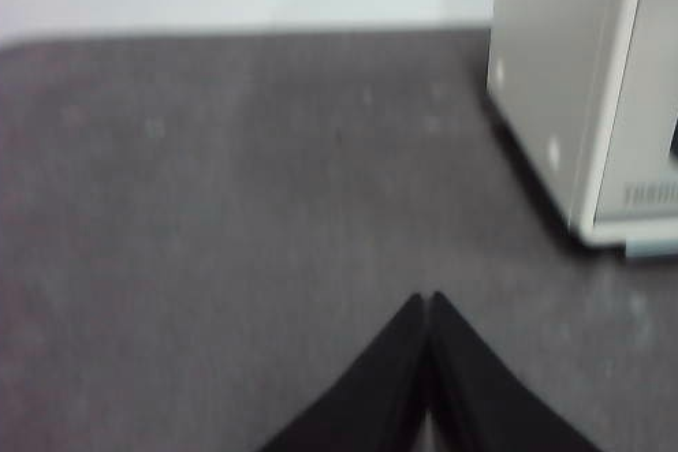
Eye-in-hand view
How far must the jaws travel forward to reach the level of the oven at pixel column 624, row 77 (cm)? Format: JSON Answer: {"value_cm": 17.3}
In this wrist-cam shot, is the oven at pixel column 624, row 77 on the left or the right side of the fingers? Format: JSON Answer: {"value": "right"}
